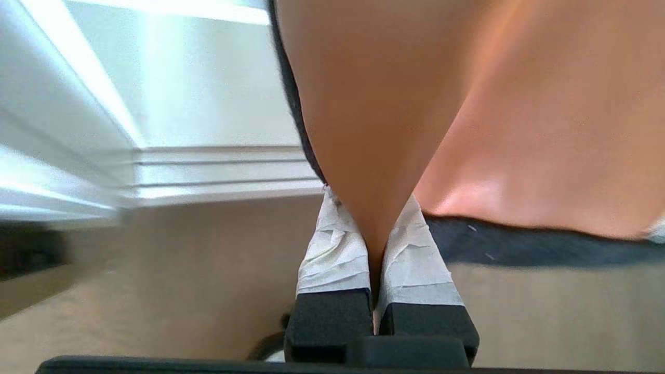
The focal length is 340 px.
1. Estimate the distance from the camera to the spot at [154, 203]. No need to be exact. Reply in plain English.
It's 64 cm away.
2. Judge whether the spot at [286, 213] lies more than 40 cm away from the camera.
Yes.
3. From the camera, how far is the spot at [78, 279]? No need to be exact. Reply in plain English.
63 cm from the camera.
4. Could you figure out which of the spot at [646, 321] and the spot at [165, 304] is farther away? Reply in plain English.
The spot at [646, 321] is the more distant one.
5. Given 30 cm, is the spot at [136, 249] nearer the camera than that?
No.
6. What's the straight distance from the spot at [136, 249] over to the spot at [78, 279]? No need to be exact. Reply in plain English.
It's about 11 cm.
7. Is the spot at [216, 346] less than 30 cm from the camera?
No.
